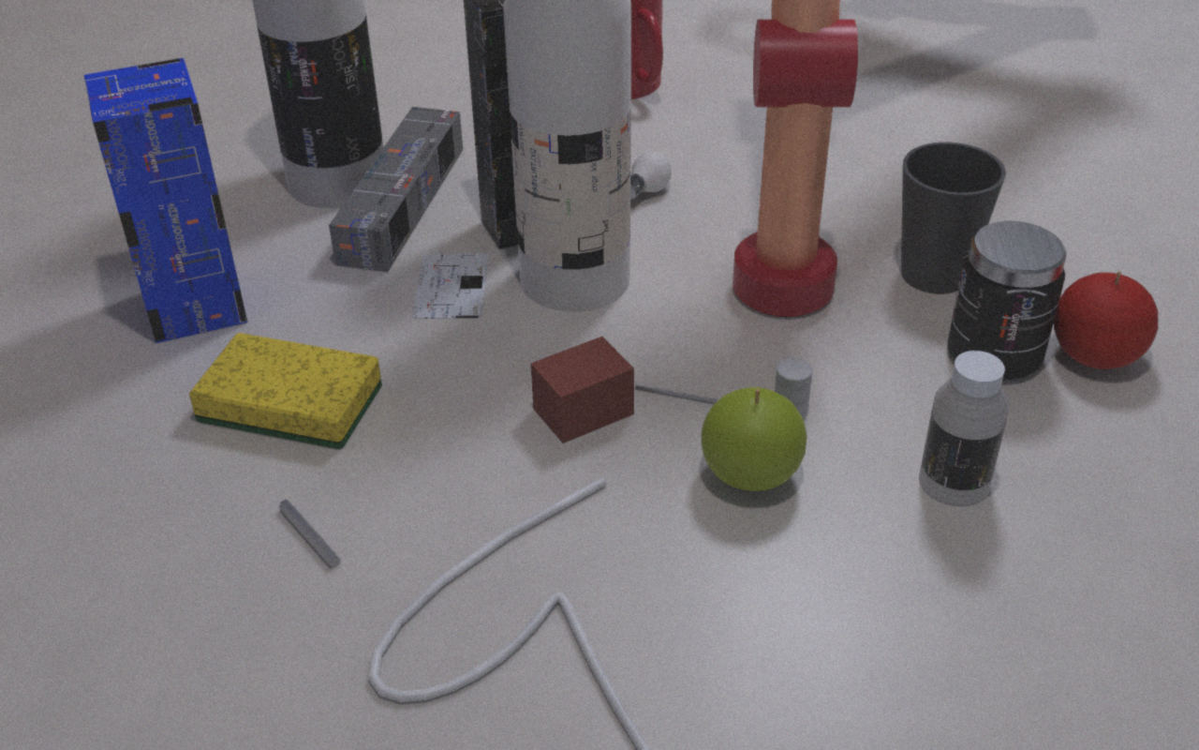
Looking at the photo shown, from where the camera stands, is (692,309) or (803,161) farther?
(692,309)

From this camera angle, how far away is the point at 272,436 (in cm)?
93.3

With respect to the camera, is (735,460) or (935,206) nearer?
(735,460)

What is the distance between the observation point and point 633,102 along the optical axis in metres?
1.29

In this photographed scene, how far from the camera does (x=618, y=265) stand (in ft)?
3.39

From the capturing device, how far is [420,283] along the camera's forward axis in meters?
1.07

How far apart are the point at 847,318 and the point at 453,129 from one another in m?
0.40

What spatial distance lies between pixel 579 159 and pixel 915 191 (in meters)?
0.25

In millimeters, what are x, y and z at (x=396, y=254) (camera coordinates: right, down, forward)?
(-166, -98, 1096)

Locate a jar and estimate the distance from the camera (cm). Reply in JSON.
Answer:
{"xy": [1009, 295], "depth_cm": 91.7}

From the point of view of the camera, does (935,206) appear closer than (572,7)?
No

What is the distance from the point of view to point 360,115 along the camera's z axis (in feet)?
3.67

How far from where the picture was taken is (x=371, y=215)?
107.5 centimetres

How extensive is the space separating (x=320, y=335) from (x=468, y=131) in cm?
31.9

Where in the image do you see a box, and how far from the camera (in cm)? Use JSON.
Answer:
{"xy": [167, 197], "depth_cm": 94.7}

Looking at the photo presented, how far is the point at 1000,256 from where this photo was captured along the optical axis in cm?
91.9

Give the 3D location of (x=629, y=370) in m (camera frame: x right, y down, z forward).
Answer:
(0.021, -0.003, 0.919)

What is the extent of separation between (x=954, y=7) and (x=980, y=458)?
30.11 inches

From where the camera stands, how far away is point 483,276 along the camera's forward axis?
1.08 meters
